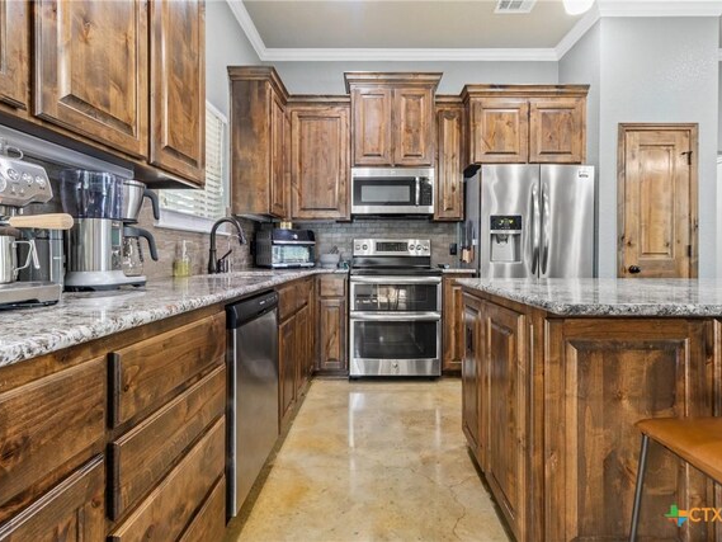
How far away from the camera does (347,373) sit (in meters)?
3.73

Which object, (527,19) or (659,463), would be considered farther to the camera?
(527,19)

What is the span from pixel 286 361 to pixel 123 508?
1.56m

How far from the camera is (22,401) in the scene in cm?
59

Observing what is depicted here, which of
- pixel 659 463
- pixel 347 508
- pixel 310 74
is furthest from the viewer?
pixel 310 74

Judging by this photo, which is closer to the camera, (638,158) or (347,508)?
(347,508)

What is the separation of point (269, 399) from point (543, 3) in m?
3.73

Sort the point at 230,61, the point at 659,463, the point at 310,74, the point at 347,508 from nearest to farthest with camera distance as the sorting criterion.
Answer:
the point at 659,463 < the point at 347,508 < the point at 230,61 < the point at 310,74

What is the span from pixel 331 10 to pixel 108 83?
2.89 metres

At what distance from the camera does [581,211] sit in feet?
11.7

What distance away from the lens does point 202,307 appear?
4.15 feet

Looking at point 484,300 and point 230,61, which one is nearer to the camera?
point 484,300

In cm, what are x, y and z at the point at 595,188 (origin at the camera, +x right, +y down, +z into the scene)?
(203, -71, 365)

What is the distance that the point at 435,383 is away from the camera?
358cm

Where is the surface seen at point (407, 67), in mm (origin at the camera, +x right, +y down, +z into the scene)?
(485, -2093, 4391)

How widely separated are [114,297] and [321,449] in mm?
1500

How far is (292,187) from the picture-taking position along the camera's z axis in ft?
13.0

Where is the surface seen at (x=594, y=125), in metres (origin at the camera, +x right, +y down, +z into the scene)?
(2.03, -1.27, 3.68)

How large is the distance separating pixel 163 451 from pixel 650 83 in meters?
4.41

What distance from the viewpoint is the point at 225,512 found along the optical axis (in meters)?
1.46

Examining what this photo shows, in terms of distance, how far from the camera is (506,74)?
4390 millimetres

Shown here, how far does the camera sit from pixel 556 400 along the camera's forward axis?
1232 millimetres

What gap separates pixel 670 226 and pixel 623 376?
3095mm
